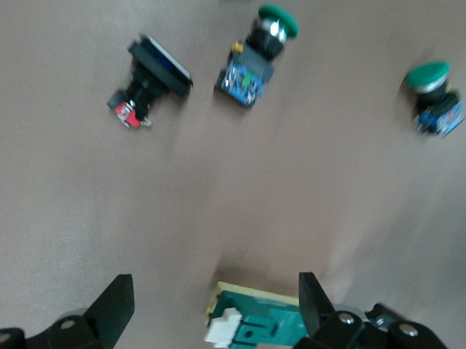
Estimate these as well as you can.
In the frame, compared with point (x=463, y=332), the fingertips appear higher.
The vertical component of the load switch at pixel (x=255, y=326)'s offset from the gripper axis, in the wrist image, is 9.7 centimeters down.
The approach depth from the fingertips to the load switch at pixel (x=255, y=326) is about 9.5 centimeters.
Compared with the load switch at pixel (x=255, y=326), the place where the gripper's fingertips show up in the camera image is higher.
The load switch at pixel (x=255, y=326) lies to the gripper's right.
